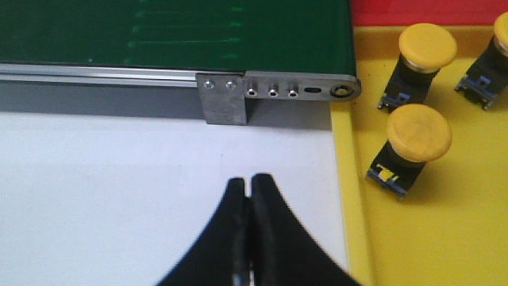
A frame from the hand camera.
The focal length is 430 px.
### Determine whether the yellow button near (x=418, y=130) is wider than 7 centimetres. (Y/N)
N

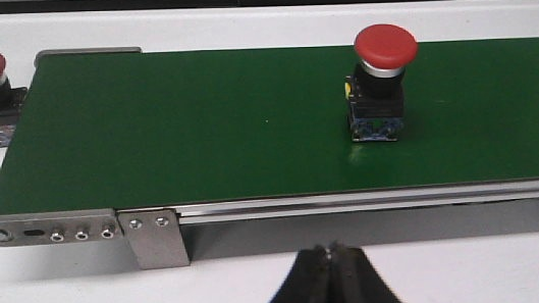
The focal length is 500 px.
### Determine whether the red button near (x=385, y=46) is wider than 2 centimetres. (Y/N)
Y

